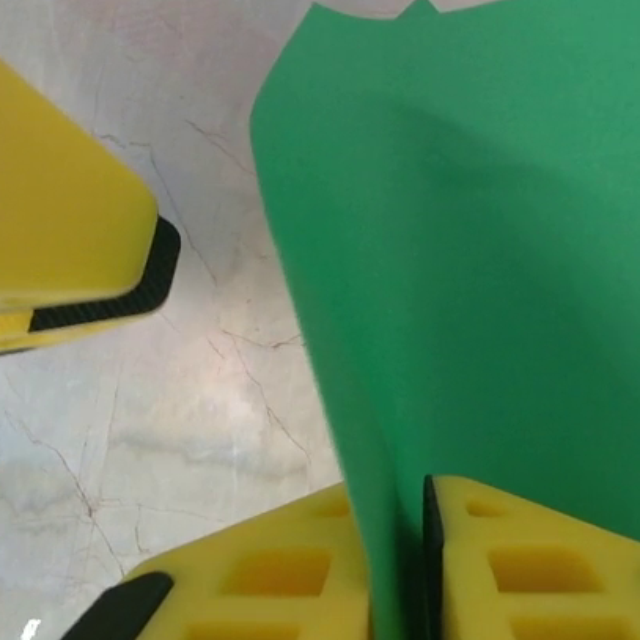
- side offset the folded green paper @ (533,257): right by 0.8 in
- TCP to the folded green paper @ (533,257) along tool axis: 1.1 in
